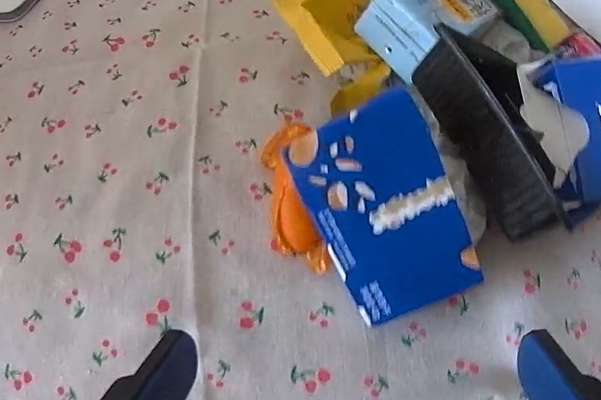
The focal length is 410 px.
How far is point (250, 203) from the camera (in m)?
0.208
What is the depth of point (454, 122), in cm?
18.0
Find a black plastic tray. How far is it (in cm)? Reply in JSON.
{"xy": [470, 86], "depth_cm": 16.4}
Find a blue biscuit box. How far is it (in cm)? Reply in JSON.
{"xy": [375, 190], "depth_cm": 16.5}
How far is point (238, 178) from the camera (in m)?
0.212
